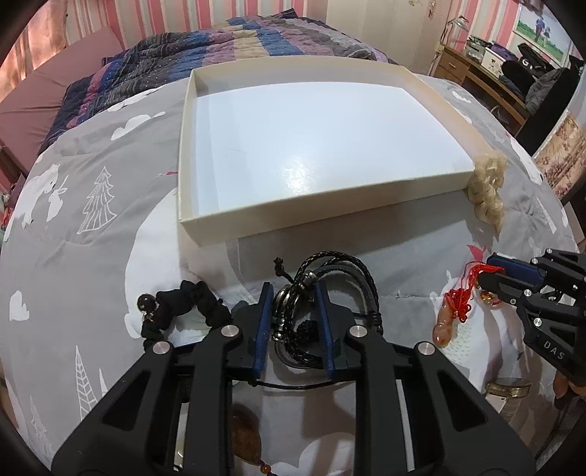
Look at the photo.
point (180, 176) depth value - 123 millimeters
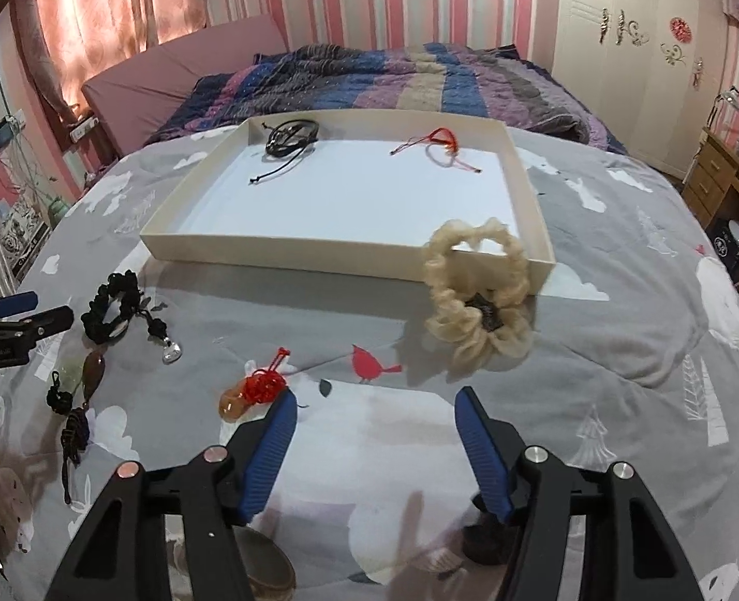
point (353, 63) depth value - 1328 millimeters
